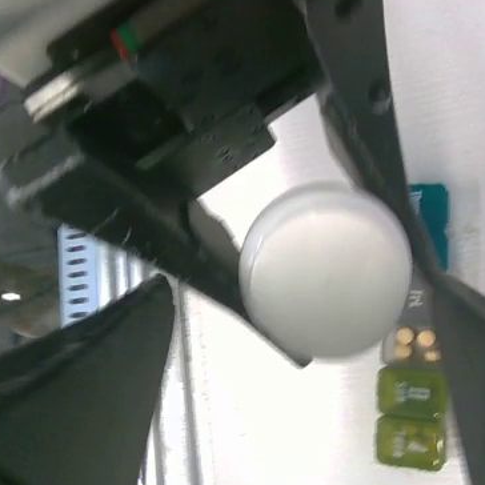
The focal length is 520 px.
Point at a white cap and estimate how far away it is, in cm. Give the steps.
Pixel: (327, 256)
Opposite edges: (325, 183), (325, 356)
Span in pixels = 356 - 183 = 173 px
Physical span: about 4.3 cm
Depth = focal length * physical span / span in pixels = 520 * 4.3 / 173 = 12.9 cm
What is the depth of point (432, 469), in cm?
30.2
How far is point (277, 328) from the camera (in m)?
0.128
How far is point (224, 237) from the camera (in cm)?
19.0
